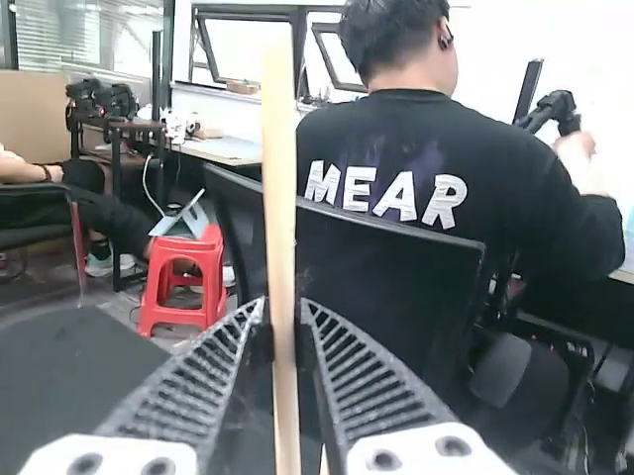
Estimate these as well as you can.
(1) Camera-to-spot at pixel (553, 66) range? Tell me briefly.
Solution: Its depth is about 5.8 feet.
(2) what is distance of the spot at pixel (436, 119) to the camera
Tell me briefly.
Solution: Approximately 2.2 feet.
(3) How far off is the spot at pixel (253, 119) from whoever took this picture? Tell me briefly.
Solution: About 8.2 feet from the camera.
(4) depth of the spot at pixel (514, 62) relative to the spot at pixel (317, 282), how much more
Tell me briefly.
Solution: I'd say 3.9 feet.
(5) What distance separates the spot at pixel (138, 222) from the camera? Tell me briefly.
Solution: About 6.7 feet from the camera.
(6) From the camera, how far is the spot at pixel (446, 36)? Tell me briefly.
Solution: I'd estimate 2.3 feet.
